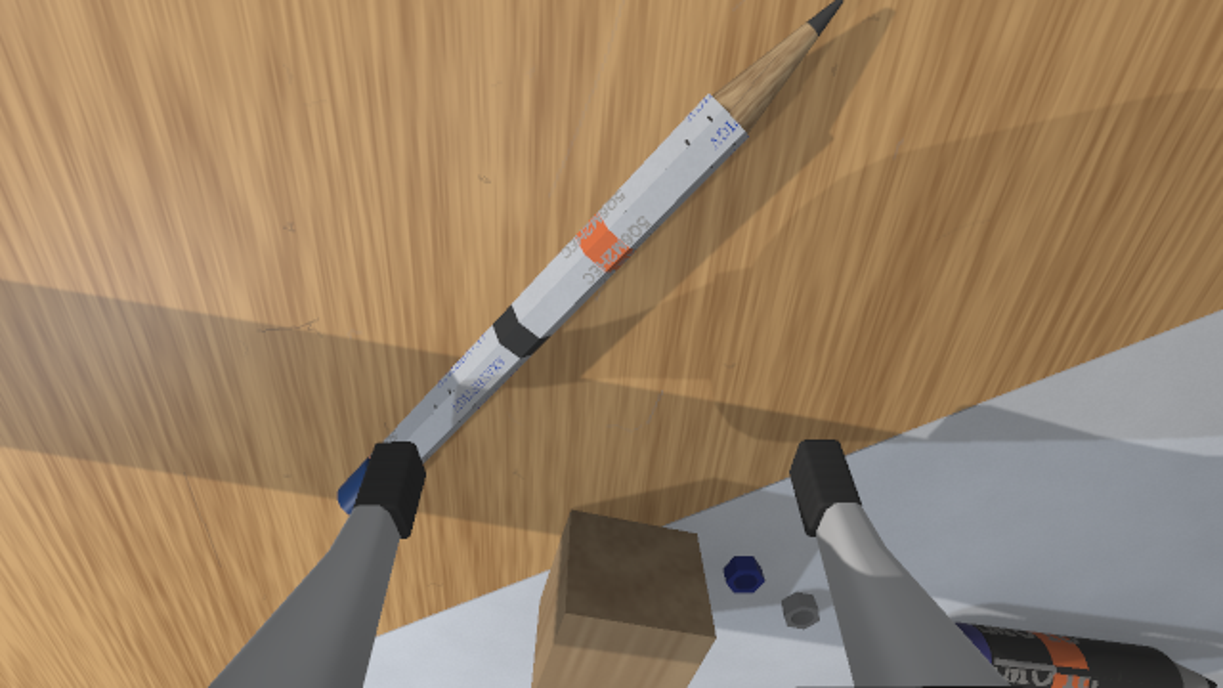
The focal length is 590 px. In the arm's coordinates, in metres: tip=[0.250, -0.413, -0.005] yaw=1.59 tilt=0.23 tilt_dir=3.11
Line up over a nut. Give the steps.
Nut: pixel (746, 578)
Going straight down, the gripper lands at: (606, 395)
Error right in the picture ≈ 0.040 m
Error up in the picture ≈ -0.063 m
Picture right, in the arm's axes = (cos(yaw), sin(yaw)) = (cos(1.59), sin(1.59)) = (-0.019, 1.000)
Picture up, in the arm's axes = (-sin(yaw), cos(yaw)) = (-1.000, -0.019)
Move = error right × picture right + error up × picture up = 0.040 × (-0.019, 1.000) + (-0.063) × (-1.000, -0.019) = (0.062, 0.041) m
Target = tip + move = (0.250, -0.413) + (0.062, 0.041) = (0.312, -0.372) m
Distance to move = √(0.062² + 0.041²) = 0.074 m
Lined up to begin with (within 0.02 m)? 0.074 ≥ 0.02, so no
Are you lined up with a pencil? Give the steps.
Pencil: pixel (600, 245)
Going straight down, the gripper lands at: (606, 395)
Error right in the picture ≈ -0.001 m
Error up in the picture ≈ 0.041 m
Picture right, in the arm's axes = (cos(yaw), sin(yaw)) = (cos(1.59), sin(1.59)) = (-0.019, 1.000)
Picture up, in the arm's axes = (-sin(yaw), cos(yaw)) = (-1.000, -0.019)
Move = error right × picture right + error up × picture up = -0.001 × (-0.019, 1.000) + 0.041 × (-1.000, -0.019) = (-0.041, -0.002) m
Target = tip + move = (0.250, -0.413) + (-0.041, -0.002) = (0.209, -0.415) m
Distance to move = √((-0.041)² + (-0.002)²) = 0.041 m
Lined up (within 0.02 m)? 0.041 ≥ 0.02, so no
